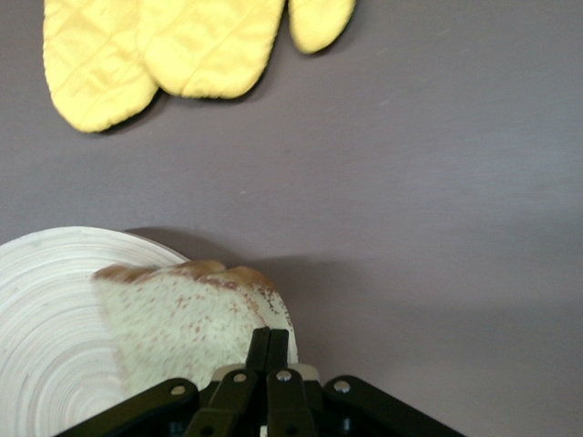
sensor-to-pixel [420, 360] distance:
24 cm
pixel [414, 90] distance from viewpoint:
24 cm
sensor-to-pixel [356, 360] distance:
24 cm
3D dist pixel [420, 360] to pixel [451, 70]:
20 cm
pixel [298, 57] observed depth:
26 cm
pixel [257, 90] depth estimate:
26 cm
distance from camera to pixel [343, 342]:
24 cm
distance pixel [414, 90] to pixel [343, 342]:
18 cm
